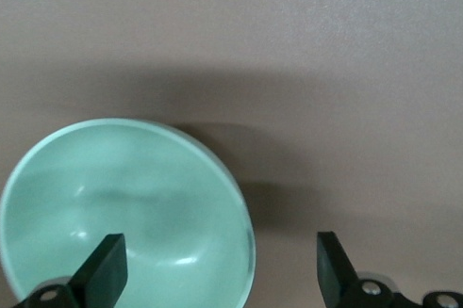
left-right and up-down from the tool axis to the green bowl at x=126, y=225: left: 65 mm; down: 23 mm
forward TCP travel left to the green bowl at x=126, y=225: 68 mm
